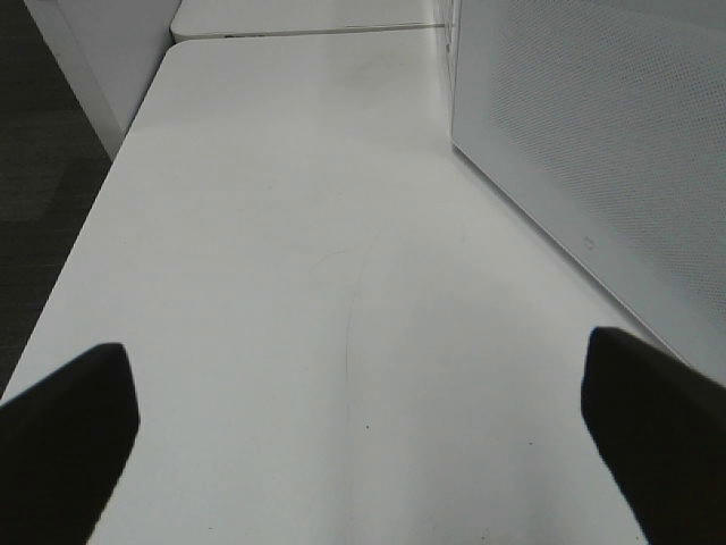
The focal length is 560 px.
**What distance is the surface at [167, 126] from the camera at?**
It's roughly 24.2 inches from the lens.

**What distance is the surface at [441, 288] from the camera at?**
It's roughly 17.5 inches from the lens.

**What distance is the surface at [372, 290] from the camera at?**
It's roughly 17.7 inches from the lens.

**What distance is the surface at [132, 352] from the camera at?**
It's roughly 16.9 inches from the lens.

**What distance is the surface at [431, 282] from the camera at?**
It's roughly 17.8 inches from the lens.

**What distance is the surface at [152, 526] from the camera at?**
It's roughly 13.6 inches from the lens.

